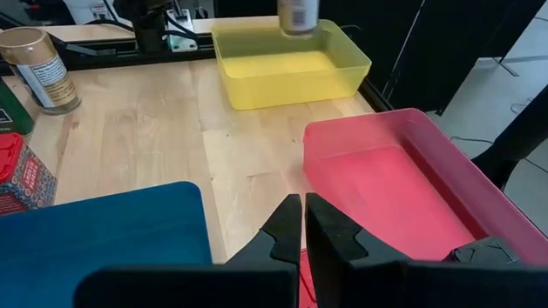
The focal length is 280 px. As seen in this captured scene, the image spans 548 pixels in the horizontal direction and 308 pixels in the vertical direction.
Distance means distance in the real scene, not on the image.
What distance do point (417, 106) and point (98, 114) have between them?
70.87 inches

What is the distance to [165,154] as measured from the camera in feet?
1.313

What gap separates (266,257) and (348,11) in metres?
1.381

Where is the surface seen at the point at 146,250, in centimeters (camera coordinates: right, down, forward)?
(-13.9, 10.5, 30.8)

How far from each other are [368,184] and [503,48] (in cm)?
264.9

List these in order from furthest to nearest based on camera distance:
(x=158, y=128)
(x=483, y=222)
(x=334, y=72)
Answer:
(x=334, y=72)
(x=158, y=128)
(x=483, y=222)

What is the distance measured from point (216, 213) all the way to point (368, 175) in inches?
8.52

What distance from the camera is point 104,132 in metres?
0.419

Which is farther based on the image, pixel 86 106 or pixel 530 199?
pixel 530 199

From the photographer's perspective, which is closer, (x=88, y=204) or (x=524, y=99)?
(x=88, y=204)

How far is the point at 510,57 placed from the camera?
8.262 feet

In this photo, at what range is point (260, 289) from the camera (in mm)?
36

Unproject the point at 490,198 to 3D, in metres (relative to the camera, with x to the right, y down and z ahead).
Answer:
(0.252, 0.052, 0.325)

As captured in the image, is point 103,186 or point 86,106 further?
point 86,106

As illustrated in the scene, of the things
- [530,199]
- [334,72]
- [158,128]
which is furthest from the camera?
[530,199]

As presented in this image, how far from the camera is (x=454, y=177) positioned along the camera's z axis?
366mm

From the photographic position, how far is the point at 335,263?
6.7cm

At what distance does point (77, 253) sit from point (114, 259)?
40 millimetres

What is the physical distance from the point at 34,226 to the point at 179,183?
0.457 ft

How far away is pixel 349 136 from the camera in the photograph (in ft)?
1.318

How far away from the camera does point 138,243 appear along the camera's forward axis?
31.2cm

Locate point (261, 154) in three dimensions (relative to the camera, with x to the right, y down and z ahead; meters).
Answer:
(-0.018, 0.001, 0.415)

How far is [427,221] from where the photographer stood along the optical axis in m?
0.357
